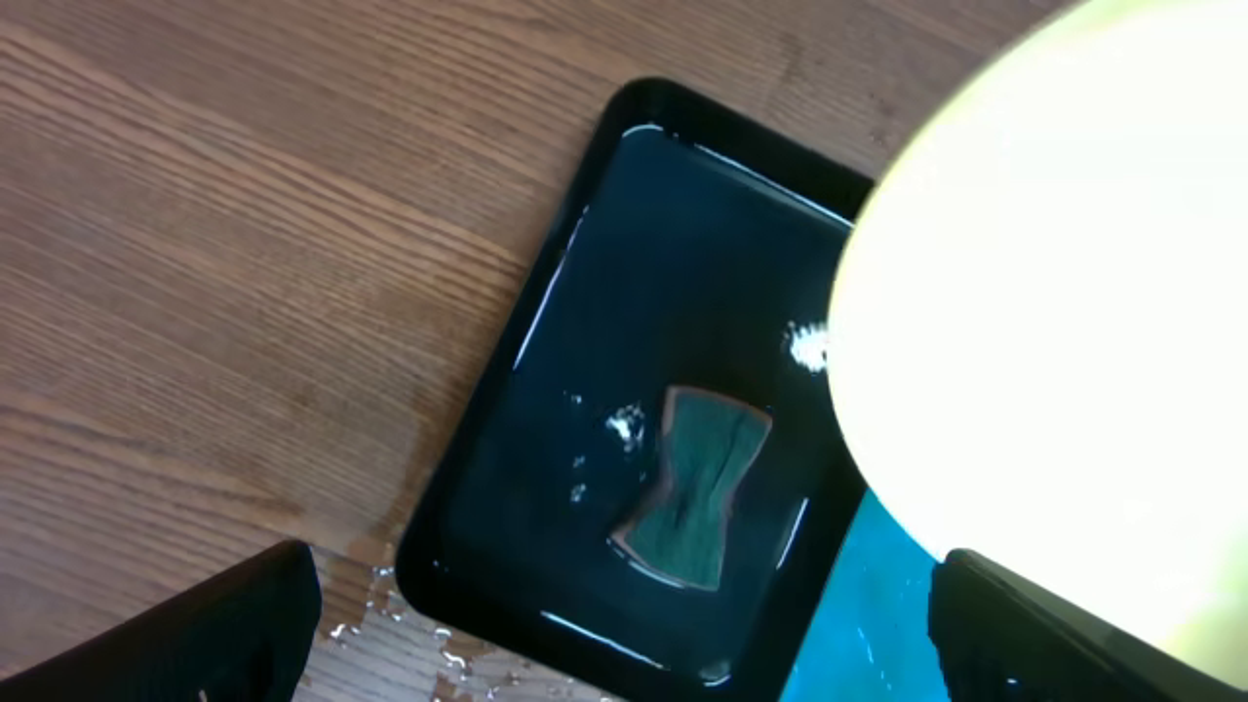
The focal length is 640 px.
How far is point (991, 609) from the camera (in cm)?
8.1
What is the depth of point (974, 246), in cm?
16.7
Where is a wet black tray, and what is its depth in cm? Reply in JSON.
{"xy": [566, 332], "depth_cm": 32.4}
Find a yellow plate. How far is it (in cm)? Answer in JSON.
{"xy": [1073, 293], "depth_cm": 17.5}
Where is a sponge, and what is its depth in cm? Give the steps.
Location: (687, 511)
Opposite edges: (660, 577), (720, 394)
Apparent span = √((720 - 660)² + (577 - 394)²) = 193 px
True span ≈ 9.2 cm
Distance = focal length × true span / apparent span = 640 × 9.2 / 193 = 30.5 cm
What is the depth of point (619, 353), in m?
0.326
